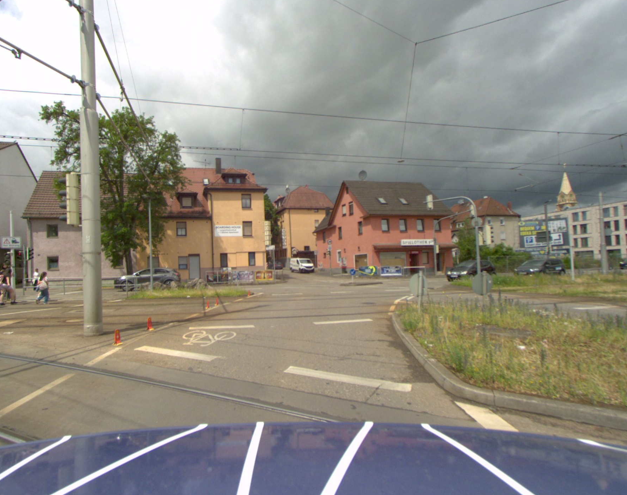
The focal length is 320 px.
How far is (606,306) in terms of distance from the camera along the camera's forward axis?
12.9m

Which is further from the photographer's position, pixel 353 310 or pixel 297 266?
pixel 297 266

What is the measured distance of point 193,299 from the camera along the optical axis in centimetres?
1401

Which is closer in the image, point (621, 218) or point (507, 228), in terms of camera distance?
point (507, 228)

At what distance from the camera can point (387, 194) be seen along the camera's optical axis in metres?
38.3

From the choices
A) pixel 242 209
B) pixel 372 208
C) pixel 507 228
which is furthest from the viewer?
pixel 507 228

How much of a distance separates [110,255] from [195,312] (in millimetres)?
14669

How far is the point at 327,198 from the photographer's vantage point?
61.9 meters

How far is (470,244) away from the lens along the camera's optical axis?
43.8 metres

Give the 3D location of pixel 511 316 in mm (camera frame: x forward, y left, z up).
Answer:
(8248, -4472, -1608)

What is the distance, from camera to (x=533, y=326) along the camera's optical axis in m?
7.31

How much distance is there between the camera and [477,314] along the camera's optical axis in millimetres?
7787

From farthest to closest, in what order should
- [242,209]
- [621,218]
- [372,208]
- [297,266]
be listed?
1. [621,218]
2. [297,266]
3. [372,208]
4. [242,209]

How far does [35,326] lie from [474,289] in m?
11.6

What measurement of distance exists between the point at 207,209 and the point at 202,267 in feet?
17.3

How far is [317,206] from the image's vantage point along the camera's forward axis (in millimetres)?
59881

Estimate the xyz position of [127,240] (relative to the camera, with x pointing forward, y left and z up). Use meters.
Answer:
(20.94, 13.20, 0.52)

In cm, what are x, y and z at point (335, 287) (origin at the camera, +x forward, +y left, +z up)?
(2162, -128, -265)

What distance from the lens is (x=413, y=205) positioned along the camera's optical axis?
37661mm

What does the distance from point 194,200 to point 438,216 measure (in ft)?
83.7

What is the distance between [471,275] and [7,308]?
1063 inches

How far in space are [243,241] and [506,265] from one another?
104 feet

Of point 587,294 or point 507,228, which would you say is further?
point 507,228
